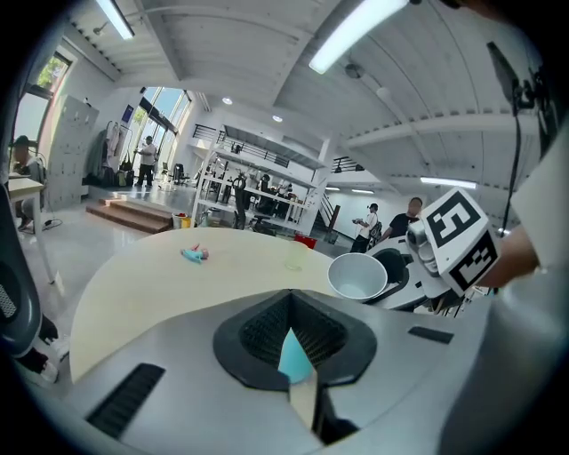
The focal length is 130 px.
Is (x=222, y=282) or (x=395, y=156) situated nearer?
(x=222, y=282)

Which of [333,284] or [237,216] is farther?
[237,216]

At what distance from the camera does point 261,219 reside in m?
2.039

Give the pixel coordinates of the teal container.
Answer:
(293,356)

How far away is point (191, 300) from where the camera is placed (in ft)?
0.750

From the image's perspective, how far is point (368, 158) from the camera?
3072 mm

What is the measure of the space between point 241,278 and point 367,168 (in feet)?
13.311

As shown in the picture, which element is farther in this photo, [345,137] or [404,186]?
[404,186]

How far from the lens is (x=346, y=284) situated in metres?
0.185

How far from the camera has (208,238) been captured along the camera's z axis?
1.757 feet

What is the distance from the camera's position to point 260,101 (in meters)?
1.950

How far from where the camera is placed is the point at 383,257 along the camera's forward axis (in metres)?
0.181

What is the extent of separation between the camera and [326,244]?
3557 mm

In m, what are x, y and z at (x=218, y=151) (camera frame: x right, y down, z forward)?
(-0.985, -1.067, 1.655)

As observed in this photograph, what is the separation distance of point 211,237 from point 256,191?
62.31 inches

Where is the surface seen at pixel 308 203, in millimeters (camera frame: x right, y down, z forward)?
(412, -439, 2622)

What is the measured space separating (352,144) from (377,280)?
3350 millimetres

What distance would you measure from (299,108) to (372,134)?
5.033ft
